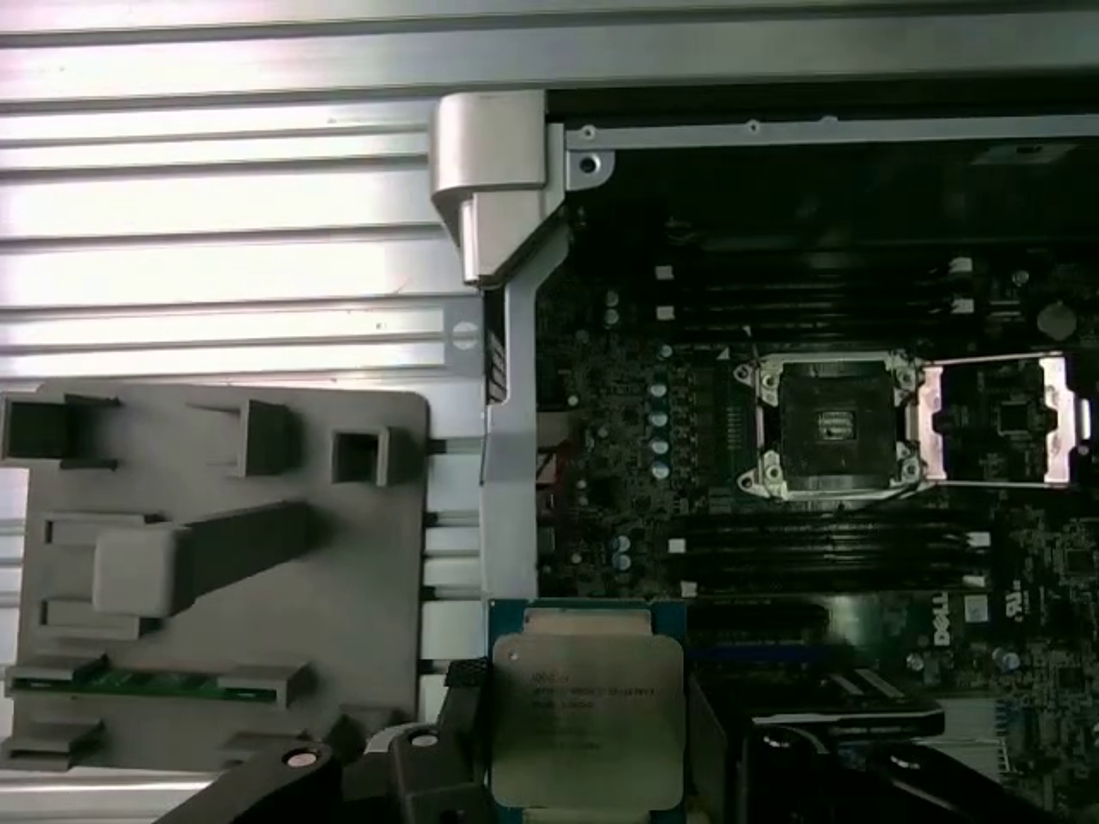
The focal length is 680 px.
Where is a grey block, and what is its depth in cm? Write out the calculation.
Pixel: (296, 567)
Opposite edges: (212, 768), (216, 387)
Size in pixels = √((216 − 212)² + (768 − 387)²) = 381 px
True size ≈ 20.4 cm
Distance = focal length × true size / size in pixels = 680 × 20.4 / 381 = 36.4 cm
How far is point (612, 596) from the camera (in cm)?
34.6
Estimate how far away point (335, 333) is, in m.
0.377
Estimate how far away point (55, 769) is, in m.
0.340
